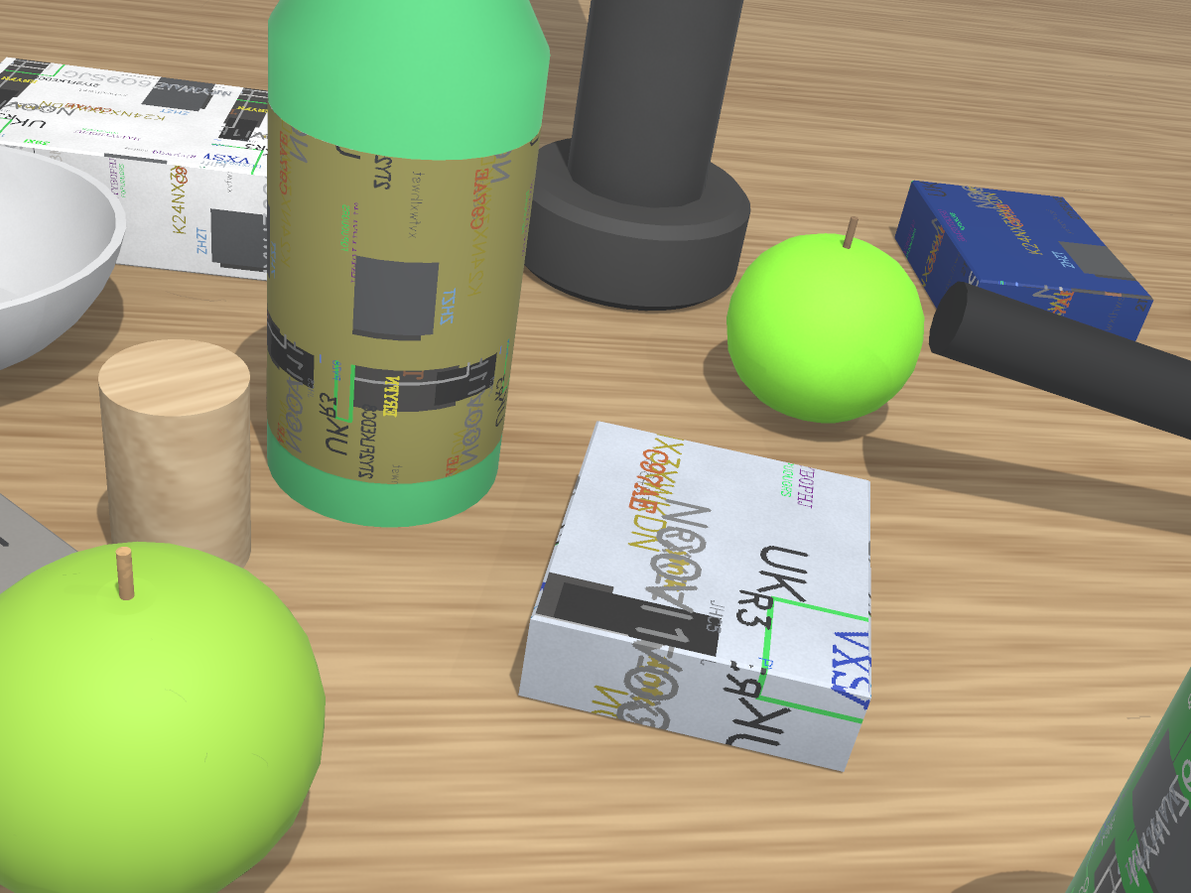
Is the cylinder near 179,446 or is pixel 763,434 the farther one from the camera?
Pixel 763,434
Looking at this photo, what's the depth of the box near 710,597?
12.2 inches
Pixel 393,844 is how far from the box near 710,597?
3.7 inches
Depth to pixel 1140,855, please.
7.2 inches
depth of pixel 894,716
12.7 inches
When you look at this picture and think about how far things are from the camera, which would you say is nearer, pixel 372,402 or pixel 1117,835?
Pixel 1117,835
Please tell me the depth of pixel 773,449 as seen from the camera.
16.4 inches
